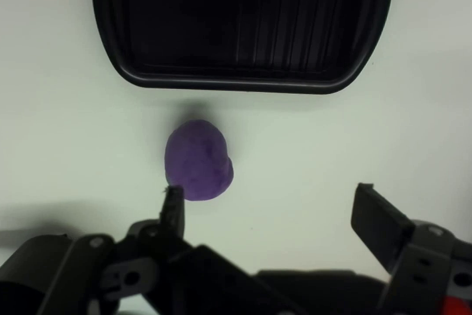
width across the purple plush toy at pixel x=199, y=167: 6.1 cm
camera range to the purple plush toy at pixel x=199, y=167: 29.3 cm
